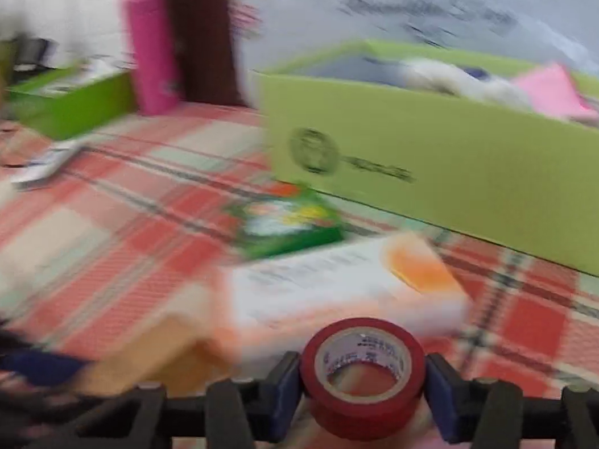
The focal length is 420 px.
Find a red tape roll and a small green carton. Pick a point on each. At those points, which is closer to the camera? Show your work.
Red tape roll: pixel (380, 343), depth: about 13.7 cm
Small green carton: pixel (573, 194), depth: about 21.0 cm
Comparison: 13.7 < 21.0
Answer: red tape roll
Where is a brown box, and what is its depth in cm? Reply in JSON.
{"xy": [172, 353], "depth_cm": 16.3}
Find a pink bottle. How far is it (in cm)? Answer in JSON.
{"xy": [156, 77], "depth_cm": 49.8}
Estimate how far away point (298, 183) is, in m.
0.279
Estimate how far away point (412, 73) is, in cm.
22.4
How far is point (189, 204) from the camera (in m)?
0.302
